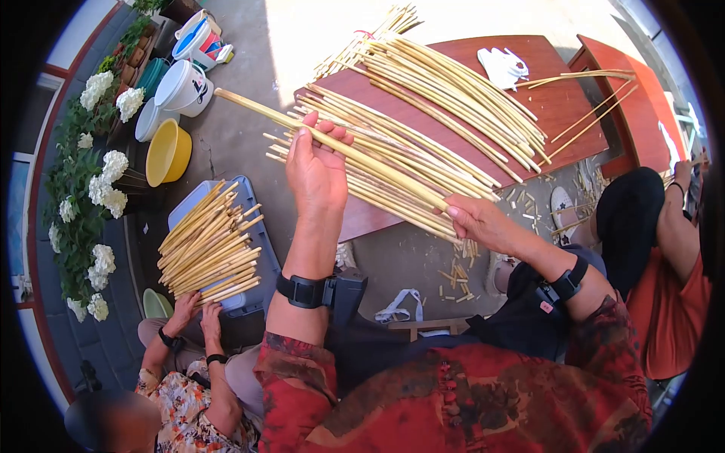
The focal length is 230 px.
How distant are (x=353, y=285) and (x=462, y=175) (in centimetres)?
35.6

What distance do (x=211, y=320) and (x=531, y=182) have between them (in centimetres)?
110.0

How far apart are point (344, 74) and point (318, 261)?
53.7cm

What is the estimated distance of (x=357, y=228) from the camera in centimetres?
54.2

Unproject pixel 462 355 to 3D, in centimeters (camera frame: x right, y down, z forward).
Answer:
(14.3, 18.9, 27.4)

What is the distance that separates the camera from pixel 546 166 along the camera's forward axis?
432 millimetres

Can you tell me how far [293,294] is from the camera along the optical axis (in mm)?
250

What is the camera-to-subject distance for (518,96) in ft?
1.46

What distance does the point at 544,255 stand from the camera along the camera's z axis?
0.23m

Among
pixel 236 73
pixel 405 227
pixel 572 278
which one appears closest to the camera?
pixel 572 278

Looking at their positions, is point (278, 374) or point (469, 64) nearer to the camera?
point (278, 374)

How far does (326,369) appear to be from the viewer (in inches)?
10.52

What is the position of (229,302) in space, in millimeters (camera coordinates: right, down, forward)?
(-420, 247, 616)

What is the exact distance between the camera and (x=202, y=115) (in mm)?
898

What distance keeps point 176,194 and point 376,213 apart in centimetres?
113.7

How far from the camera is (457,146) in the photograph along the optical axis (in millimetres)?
486

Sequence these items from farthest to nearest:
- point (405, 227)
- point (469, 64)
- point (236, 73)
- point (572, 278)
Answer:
point (236, 73) > point (405, 227) > point (469, 64) > point (572, 278)

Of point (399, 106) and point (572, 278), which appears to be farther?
point (399, 106)

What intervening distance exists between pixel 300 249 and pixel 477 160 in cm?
43.6

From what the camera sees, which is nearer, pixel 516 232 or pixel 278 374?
pixel 278 374

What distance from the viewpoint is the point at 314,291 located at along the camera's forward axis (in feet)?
0.83

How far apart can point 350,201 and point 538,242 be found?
0.40 m

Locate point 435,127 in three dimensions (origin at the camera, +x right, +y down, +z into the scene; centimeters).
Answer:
(17.1, -22.8, 49.7)
